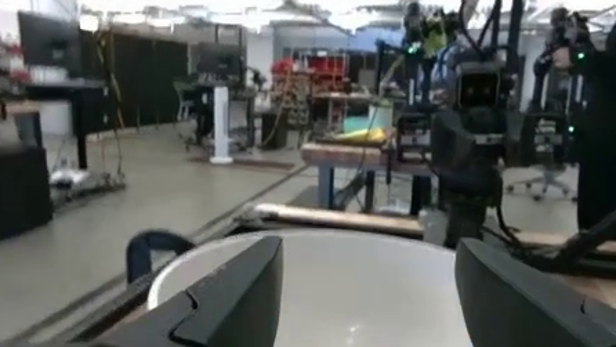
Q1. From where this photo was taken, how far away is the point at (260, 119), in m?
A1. It's about 6.042 m away.

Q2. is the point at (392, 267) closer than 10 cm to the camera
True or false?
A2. False

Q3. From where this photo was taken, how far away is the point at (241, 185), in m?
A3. It's about 4.528 m away.

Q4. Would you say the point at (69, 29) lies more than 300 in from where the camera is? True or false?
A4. False

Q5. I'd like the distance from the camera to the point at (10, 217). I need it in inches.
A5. Estimated at 120.0 in.

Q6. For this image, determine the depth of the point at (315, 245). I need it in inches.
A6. Somewhere near 9.5 in.

